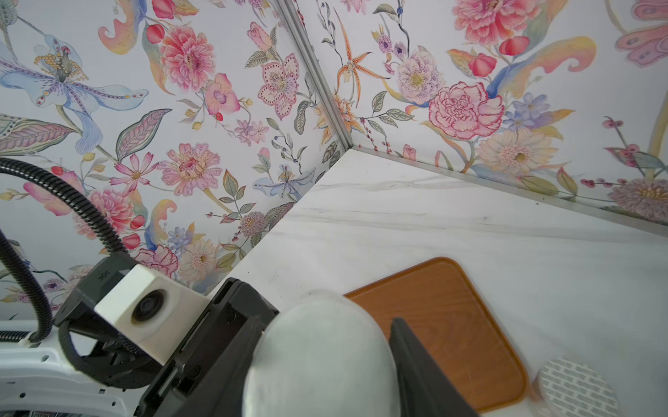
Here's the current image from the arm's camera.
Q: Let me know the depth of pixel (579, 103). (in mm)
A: 370 millimetres
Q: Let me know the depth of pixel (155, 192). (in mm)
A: 617 millimetres
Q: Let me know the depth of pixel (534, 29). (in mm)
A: 346 millimetres
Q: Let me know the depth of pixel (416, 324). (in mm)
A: 441 millimetres
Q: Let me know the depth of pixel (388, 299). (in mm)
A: 489 millimetres
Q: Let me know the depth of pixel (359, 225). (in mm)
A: 647 millimetres
